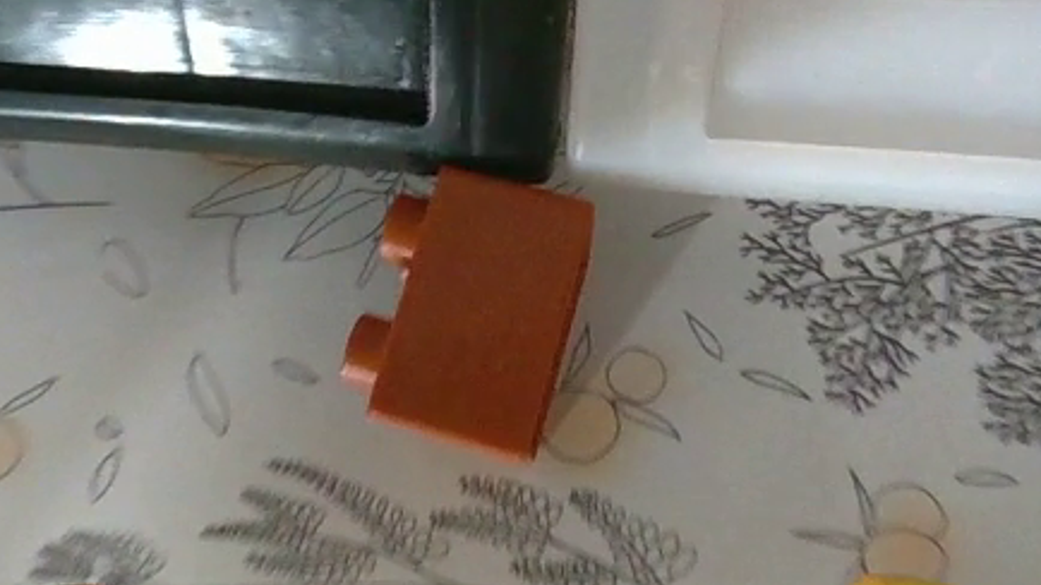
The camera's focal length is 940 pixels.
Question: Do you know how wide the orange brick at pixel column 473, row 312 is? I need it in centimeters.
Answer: 2.0 centimeters

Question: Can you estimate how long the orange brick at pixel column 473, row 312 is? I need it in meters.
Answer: 0.030 meters

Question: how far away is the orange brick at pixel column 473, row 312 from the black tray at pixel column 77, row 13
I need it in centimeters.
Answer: 6.0 centimeters

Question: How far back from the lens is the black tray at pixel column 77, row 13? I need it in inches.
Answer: 4.4 inches

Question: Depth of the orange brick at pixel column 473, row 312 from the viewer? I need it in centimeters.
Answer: 10.9 centimeters

